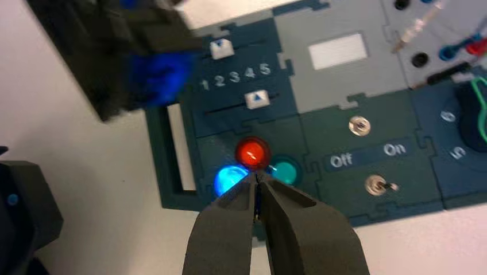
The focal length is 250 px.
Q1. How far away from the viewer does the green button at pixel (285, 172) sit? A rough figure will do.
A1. 21 cm.

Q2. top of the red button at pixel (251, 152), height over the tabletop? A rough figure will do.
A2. 9 cm.

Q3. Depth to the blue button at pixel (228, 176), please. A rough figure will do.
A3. 22 cm.

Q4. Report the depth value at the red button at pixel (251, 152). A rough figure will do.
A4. 22 cm.

